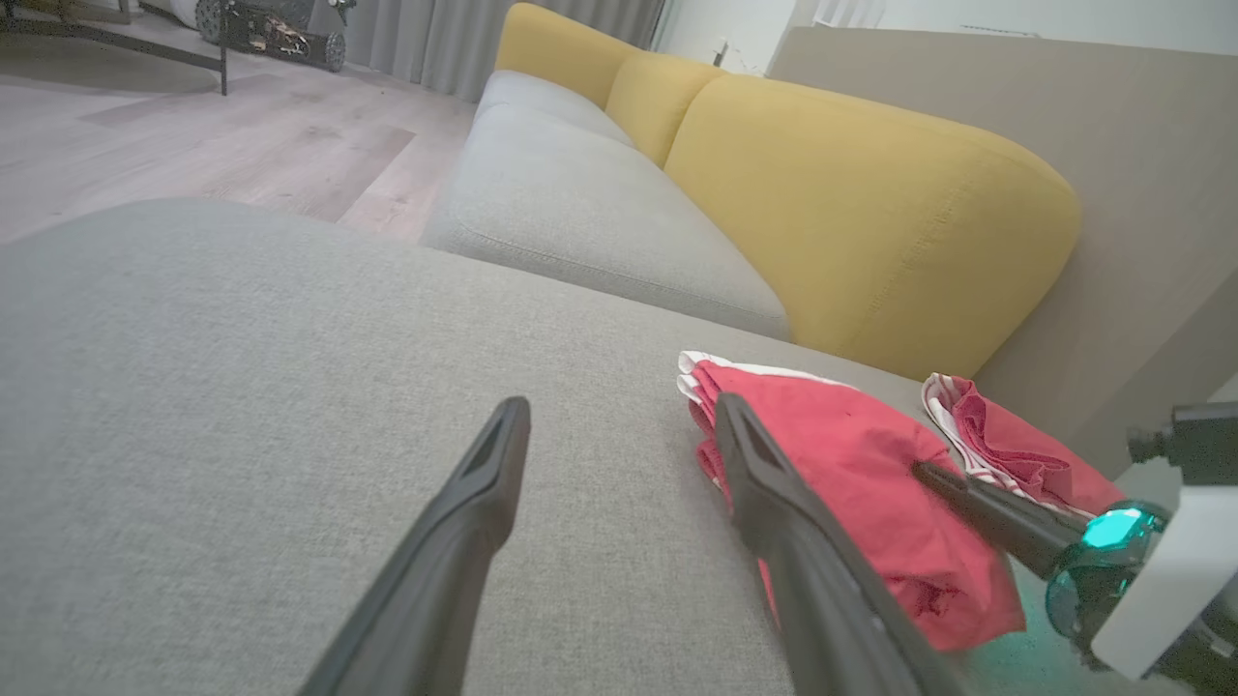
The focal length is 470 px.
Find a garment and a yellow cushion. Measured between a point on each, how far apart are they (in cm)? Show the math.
Garment: at (853, 443), depth ~ 27.0 cm
Yellow cushion: at (900, 220), depth ~ 66.2 cm
Difference in the image plane ~ 36.6 cm
Depth difference = 66.2 - 27.0 = 39.2 cm
Distance = sqrt(difference in the image plane**2 + depth difference**2) = sqrt(36.6**2 + 39.2**2) = 53.6 cm
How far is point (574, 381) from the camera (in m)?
0.31
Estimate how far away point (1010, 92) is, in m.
0.85
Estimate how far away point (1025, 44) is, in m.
0.83
